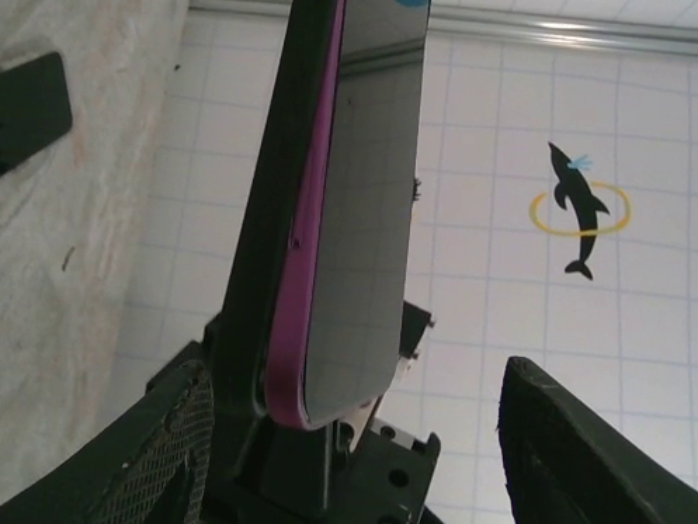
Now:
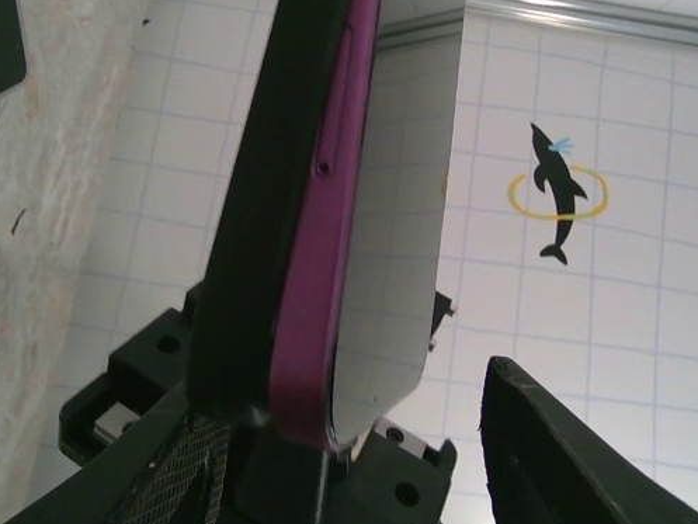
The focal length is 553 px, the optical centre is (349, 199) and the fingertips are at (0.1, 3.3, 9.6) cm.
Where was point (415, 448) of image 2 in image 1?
[405, 442]
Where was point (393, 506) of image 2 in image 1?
[387, 487]
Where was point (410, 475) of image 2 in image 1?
[401, 463]
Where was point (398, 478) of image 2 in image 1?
[391, 466]
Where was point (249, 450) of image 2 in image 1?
[270, 444]
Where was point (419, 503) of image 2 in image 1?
[408, 484]
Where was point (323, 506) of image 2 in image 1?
[329, 488]
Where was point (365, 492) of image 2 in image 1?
[363, 477]
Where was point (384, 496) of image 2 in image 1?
[379, 480]
